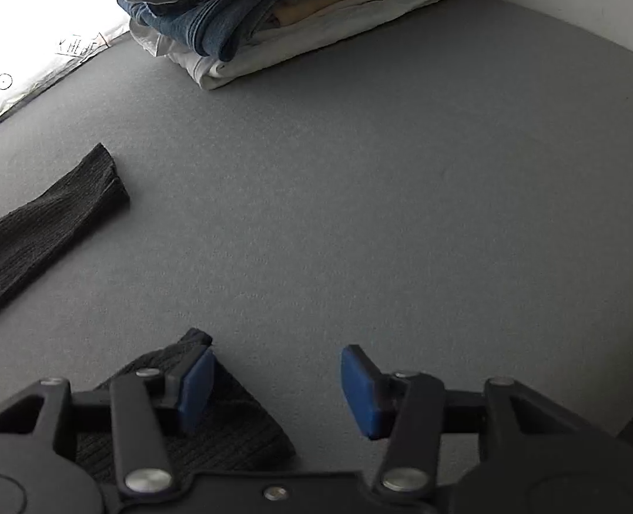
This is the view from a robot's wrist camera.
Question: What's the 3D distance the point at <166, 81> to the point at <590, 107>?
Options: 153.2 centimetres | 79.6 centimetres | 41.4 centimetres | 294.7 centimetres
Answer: 41.4 centimetres

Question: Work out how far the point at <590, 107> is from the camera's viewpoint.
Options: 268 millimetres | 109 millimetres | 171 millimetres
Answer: 268 millimetres

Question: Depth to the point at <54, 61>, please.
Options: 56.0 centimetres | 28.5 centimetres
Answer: 56.0 centimetres

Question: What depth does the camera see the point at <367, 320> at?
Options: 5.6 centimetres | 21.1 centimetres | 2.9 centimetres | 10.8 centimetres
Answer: 21.1 centimetres

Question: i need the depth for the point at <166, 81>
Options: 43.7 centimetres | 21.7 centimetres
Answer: 43.7 centimetres

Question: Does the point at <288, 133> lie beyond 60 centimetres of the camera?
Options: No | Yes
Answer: No

